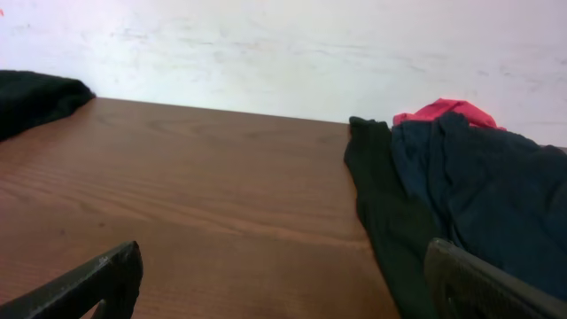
> In a straight line, how far is the navy garment @ (478, 195) from the fingertips?
(1) 7.4 inches
(2) 12.2 inches
(2) 12.2 inches
